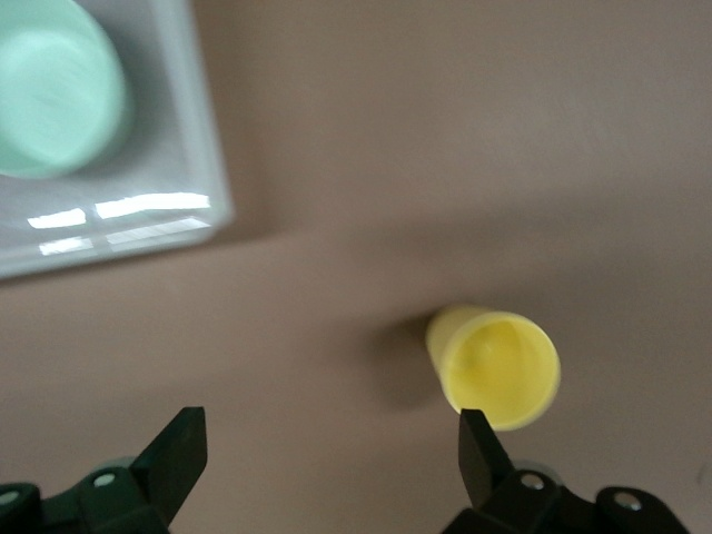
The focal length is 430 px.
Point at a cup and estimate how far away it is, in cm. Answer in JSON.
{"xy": [495, 366], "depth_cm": 32.8}
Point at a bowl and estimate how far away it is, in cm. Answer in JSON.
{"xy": [50, 100], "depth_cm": 31.0}
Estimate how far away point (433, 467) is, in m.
0.365
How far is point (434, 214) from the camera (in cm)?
34.3
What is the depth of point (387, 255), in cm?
34.3
